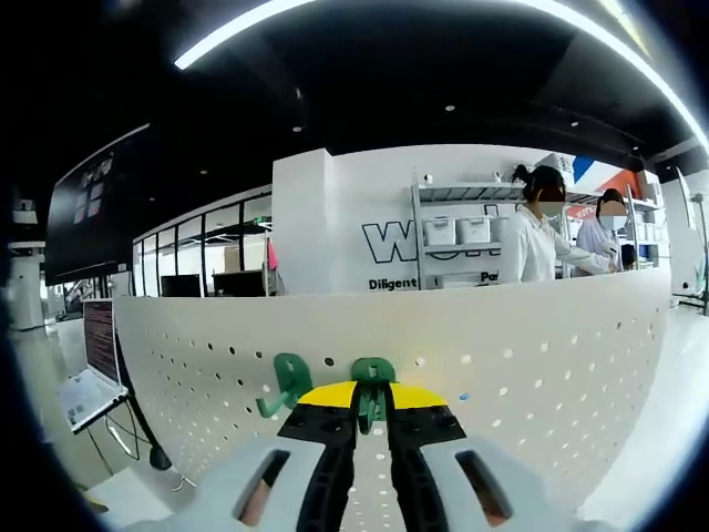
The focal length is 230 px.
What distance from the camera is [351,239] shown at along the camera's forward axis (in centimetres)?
271.8

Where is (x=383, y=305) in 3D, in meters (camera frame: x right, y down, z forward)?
(0.008, 0.017, 0.120)

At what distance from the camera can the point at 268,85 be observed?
1486mm

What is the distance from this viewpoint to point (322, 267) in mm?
2541

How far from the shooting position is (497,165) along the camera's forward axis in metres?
2.31

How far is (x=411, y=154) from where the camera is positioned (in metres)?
2.52

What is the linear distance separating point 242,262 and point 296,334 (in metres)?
4.01

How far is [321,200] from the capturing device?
8.243 ft

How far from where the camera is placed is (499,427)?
11.1 centimetres

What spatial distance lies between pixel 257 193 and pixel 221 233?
42.30 inches

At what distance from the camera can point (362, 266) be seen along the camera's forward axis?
270.8 cm

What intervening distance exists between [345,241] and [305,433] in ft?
8.91

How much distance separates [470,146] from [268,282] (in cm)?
289.9

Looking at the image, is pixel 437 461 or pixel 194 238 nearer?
pixel 437 461

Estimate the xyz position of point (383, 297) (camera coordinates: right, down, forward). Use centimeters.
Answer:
(0.8, 1.3, 12.0)

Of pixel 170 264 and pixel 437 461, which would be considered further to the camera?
pixel 170 264
